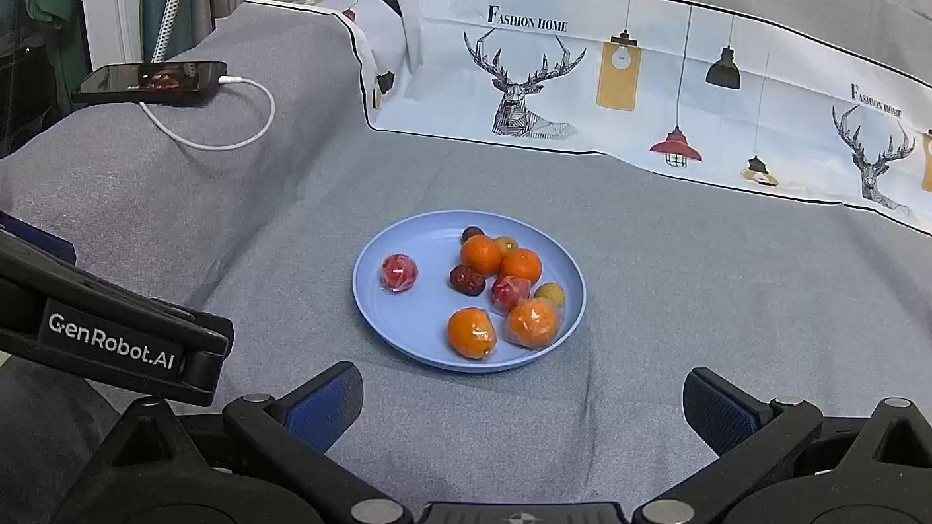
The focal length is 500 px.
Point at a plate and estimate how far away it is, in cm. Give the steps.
Pixel: (413, 318)
Edges: (351, 291), (585, 291)
Span in the image = 585 - 351 = 234 px
Physical span: about 19.9 cm
Distance = focal length * physical span / span in the image = 500 * 19.9 / 234 = 42.5 cm
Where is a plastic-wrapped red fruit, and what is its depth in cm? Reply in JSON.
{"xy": [397, 267], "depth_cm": 41.1}
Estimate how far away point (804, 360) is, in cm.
40.5
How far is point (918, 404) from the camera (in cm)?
35.7
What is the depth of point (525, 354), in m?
0.38
